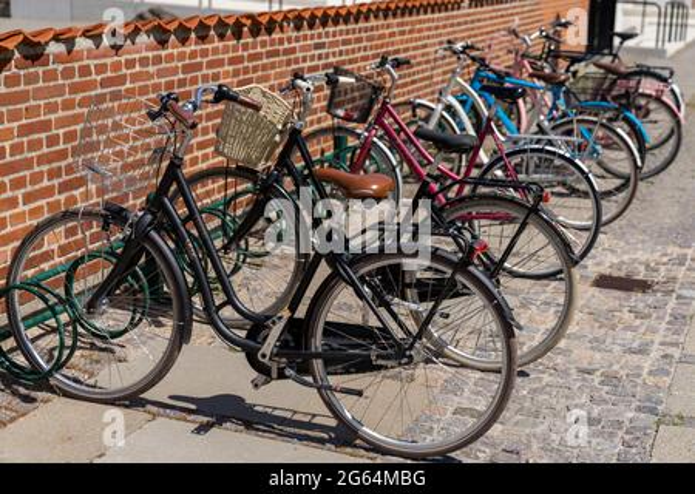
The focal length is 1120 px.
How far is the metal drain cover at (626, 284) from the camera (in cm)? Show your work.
Edge pixels: (593, 280), (653, 286)
Real size ~ 35.9 cm
Size in the image = sqrt((653 - 593)**2 + (286 - 280)**2) = 60 px
Distance = focal length * real size / size in the image = 1120 * 35.9 / 60 = 670.1 cm
